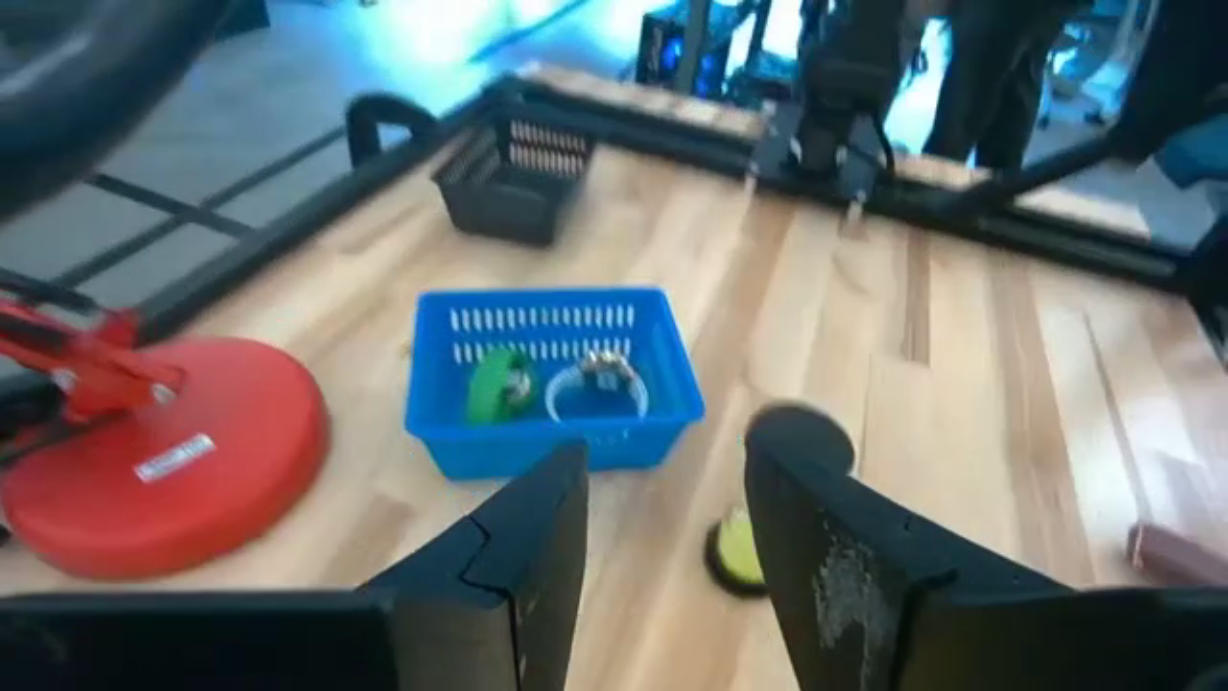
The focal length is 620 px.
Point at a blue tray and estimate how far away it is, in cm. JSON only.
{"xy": [547, 381], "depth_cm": 40.9}
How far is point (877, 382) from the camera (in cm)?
44.3
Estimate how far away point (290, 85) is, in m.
2.742
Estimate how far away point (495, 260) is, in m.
0.507
